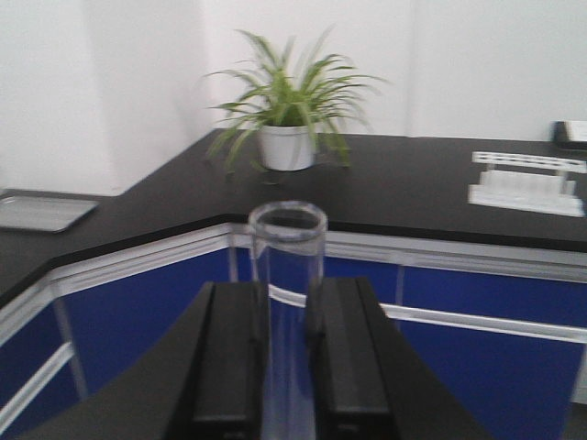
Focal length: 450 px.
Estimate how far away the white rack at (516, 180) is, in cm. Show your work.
True size ≈ 20.8 cm
Edge pixels: (480, 177), (574, 187)
Apparent size = √((574 − 480)² + (187 − 177)²) = 95 px
Distance = focal length × true size / apparent size = 450 × 20.8 / 95 = 98.5 cm
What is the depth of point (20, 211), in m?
1.01
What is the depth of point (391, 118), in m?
1.57
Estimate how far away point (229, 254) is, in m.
1.07
